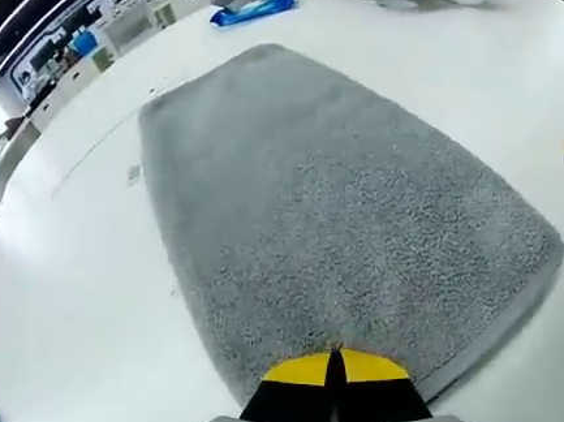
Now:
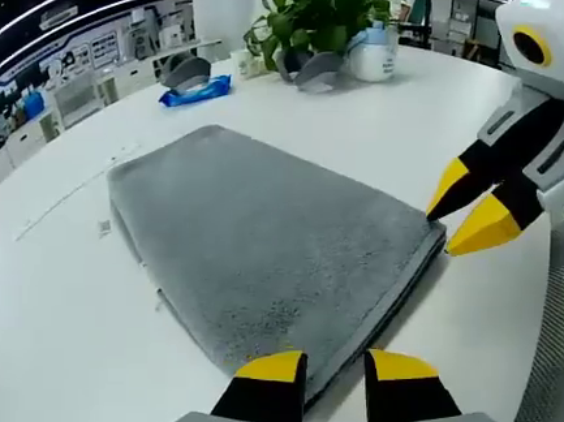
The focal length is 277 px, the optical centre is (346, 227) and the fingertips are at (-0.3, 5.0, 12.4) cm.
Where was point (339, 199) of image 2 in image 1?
[423, 161]
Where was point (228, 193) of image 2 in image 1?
[275, 139]
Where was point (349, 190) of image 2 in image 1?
[439, 151]
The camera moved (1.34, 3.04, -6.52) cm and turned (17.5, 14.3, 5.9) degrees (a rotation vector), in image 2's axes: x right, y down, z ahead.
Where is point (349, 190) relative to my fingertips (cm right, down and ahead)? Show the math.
Same point in image 1: (439, 151)
Lens distortion: too large to triangulate
Depth ≈ 24.3 cm
Right of the camera = (x - centre x) · depth / focal length = (349 - 346) · 24.3 / 277 = 0.3 cm
Down from the camera = (y - centre y) · depth / focal length = (190 - 227) · 24.3 / 277 = -3.2 cm
Offset = (right, down, depth) - fingertips = (0.3, -3.2, 24.3) - (-0.3, 5.0, 12.4) = (0.6, -8.2, 11.9) cm
Would closing now pinch that exact spot? no
